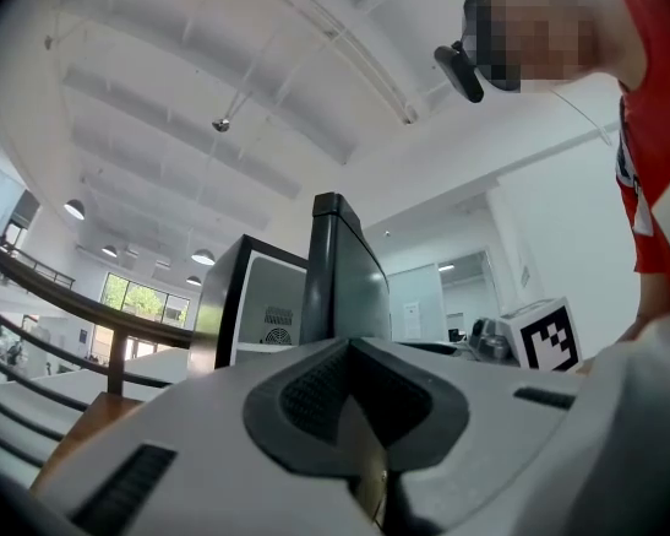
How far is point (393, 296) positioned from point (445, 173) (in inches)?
109.49

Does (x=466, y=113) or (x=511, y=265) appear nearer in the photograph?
(x=466, y=113)

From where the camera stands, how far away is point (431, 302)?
3165 mm

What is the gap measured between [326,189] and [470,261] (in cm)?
314.7

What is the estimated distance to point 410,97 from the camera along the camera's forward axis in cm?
154.8

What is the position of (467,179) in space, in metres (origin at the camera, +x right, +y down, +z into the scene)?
(1.133, -0.747, 1.252)

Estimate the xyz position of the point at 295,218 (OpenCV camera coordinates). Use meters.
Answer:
(-0.793, -0.972, 3.588)

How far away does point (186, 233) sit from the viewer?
476.8 centimetres

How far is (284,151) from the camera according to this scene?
275.3 cm

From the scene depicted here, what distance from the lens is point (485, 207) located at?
270.0 cm

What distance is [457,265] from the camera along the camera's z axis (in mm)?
3377

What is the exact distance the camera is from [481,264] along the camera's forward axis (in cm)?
303.5

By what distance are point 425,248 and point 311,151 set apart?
282.3 centimetres

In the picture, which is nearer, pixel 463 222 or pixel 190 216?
pixel 463 222

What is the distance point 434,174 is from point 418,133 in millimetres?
771

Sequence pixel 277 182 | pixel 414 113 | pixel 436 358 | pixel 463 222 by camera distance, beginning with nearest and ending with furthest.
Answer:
pixel 436 358 → pixel 414 113 → pixel 463 222 → pixel 277 182

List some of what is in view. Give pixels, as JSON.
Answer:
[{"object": "door", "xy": [338, 269]}]

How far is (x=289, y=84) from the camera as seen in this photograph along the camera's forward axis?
165.9cm
